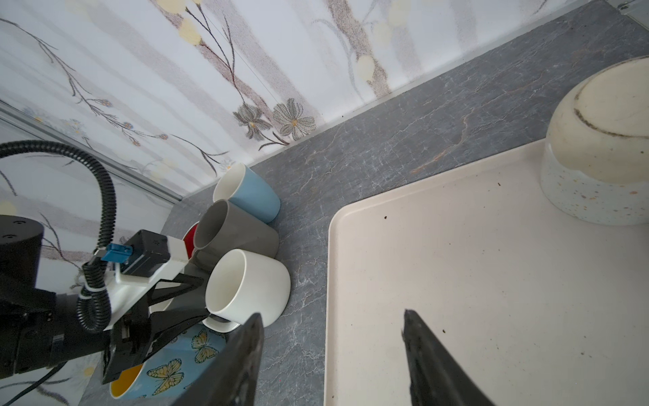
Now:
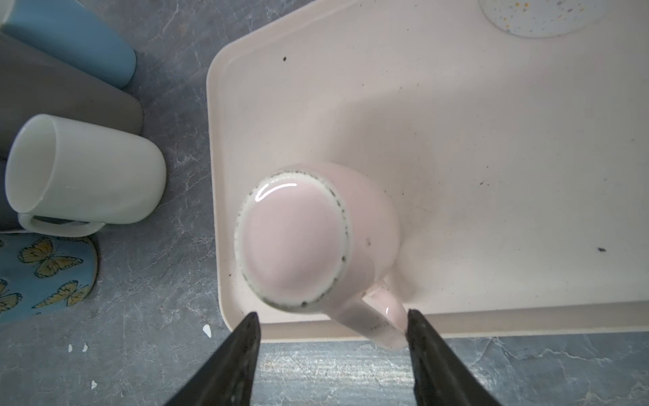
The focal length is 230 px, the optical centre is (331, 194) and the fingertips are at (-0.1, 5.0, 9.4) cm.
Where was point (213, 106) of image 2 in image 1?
[332, 246]
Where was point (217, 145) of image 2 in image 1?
[332, 275]
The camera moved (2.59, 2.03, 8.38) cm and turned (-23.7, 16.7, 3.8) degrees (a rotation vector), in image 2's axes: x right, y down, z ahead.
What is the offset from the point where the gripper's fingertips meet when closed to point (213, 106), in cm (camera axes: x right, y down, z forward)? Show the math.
Same point in image 1: (332, 246)
Lens distortion: small
With the camera's turn undone = (332, 246) rotated by (23.7, -16.7, -3.8) degrees = (263, 151)
Parallax in x = 263 − 213 = 50 px
Pixels from centre = 263 − 331 = -68 px
Depth = (focal length × move right − pixels from centre × move ahead) ÷ parallax = (230 × 2.59 − (-68) × 8.38) ÷ 50 = (595.7 − (-569.84)) ÷ 50 = 1165.54 ÷ 50 = 23.3 cm
Right of the camera ≈ -12.1 cm
Down from the camera ≈ -8.4 cm
From the fingertips = (right, down, depth) − fingertips = (-12.1, -8.4, 23.3) − (-0.1, 5.0, 9.4) = (-12.0, -13.4, 13.9) cm
If I closed now, would that point be between the fingertips? no
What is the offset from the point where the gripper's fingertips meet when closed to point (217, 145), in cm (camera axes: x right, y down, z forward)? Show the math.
Same point in image 1: (332, 275)
Lens distortion: small
With the camera's turn undone = (332, 275) rotated by (23.7, -16.7, -3.8) degrees = (266, 179)
Parallax in x = 266 − 217 = 49 px
Pixels from centre = 266 − 331 = -65 px
Depth = (focal length × move right − pixels from centre × move ahead) ÷ parallax = (230 × 2.59 − (-65) × 8.38) ÷ 49 = (595.7 − (-544.7)) ÷ 49 = 1140.4 ÷ 49 = 23.3 cm
Right of the camera ≈ -11.7 cm
Down from the camera ≈ -4.7 cm
From the fingertips = (right, down, depth) − fingertips = (-11.7, -4.7, 23.3) − (-0.1, 5.0, 9.4) = (-11.6, -9.7, 13.9) cm
If I closed now, would that point be between the fingertips? no
